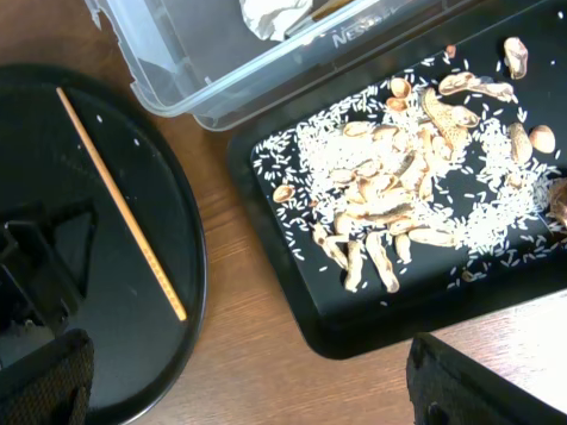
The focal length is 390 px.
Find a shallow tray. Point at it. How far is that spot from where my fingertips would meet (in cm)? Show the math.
Where the fingertips would meet: pixel (247, 351), depth ≈ 9.5 cm
Shallow tray: pixel (350, 323), depth ≈ 31.5 cm
Forward = object depth - fingertip depth = 31.5 - 9.5 = 22.0 cm
Right of the fingertips ≈ 8.4 cm
Down from the fingertips ≈ 5.8 cm
Straight-line distance = √(forward² + right² + down²) = √(22.0² + 8.4² + 5.8²) = 24.3 cm
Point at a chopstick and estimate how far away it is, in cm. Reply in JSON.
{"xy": [104, 173], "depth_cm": 35.2}
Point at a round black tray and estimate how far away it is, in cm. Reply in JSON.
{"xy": [1, 104], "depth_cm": 37.7}
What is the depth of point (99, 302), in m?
0.371
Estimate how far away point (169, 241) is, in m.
0.346
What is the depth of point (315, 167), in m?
0.309
